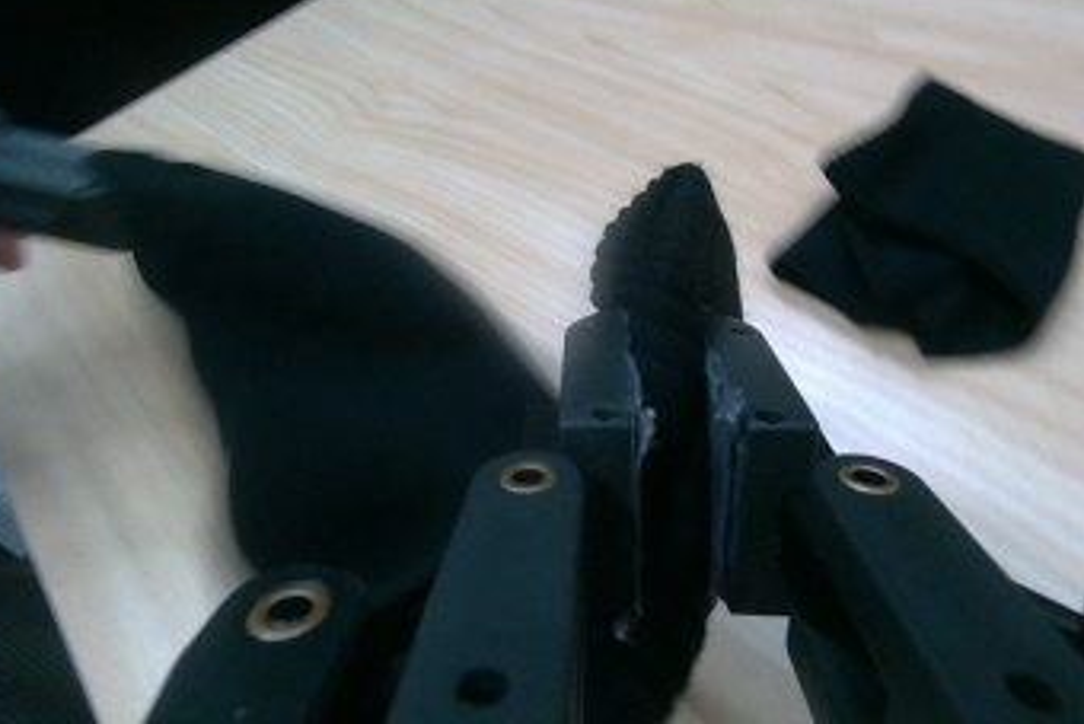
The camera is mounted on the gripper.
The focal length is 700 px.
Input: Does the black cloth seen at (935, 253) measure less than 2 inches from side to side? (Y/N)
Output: N
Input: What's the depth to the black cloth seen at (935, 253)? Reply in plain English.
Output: Maybe 8.5 inches.
